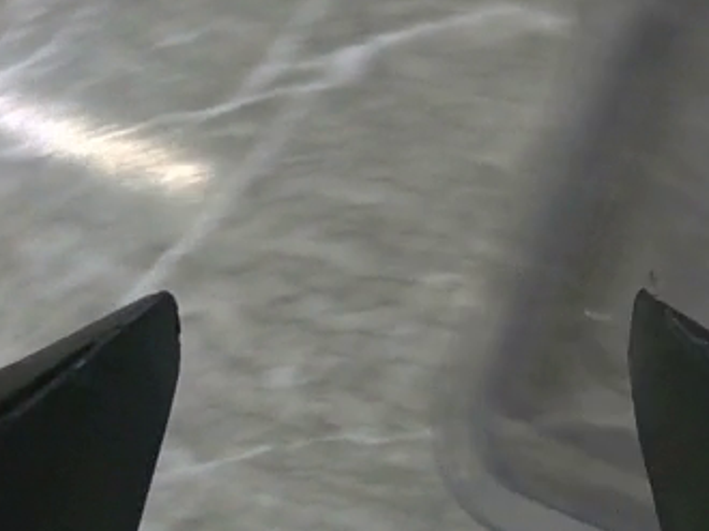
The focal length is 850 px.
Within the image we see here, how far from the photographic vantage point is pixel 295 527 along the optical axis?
0.362 m

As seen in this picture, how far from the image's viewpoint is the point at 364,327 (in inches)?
14.38

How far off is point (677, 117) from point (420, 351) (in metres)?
0.157

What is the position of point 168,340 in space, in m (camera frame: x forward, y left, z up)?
(0.152, 0.032, -0.013)

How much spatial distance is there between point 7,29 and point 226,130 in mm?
103

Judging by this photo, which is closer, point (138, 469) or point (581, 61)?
point (138, 469)

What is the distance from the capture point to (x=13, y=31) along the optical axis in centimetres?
36.9

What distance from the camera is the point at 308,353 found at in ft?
1.196

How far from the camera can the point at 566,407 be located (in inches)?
14.34

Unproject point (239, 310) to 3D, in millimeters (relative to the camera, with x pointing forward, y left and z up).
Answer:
(365, 48, -19)

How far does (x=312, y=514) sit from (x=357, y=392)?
54 mm

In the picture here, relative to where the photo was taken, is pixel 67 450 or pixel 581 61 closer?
pixel 67 450

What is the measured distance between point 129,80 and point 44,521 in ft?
0.955

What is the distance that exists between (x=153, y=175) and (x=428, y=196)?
118 millimetres

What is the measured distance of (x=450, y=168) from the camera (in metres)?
0.368

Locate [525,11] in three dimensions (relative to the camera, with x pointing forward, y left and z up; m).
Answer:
(0.371, -0.077, 0.115)

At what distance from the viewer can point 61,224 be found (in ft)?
1.200

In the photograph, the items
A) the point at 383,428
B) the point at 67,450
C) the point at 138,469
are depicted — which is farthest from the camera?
the point at 383,428

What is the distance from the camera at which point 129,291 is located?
1.198 ft

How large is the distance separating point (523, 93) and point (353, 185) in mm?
86

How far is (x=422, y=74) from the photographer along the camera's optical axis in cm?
36.9

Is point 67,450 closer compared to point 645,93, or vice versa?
point 67,450

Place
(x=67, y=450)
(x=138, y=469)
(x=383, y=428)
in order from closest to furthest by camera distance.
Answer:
(x=67, y=450) < (x=138, y=469) < (x=383, y=428)
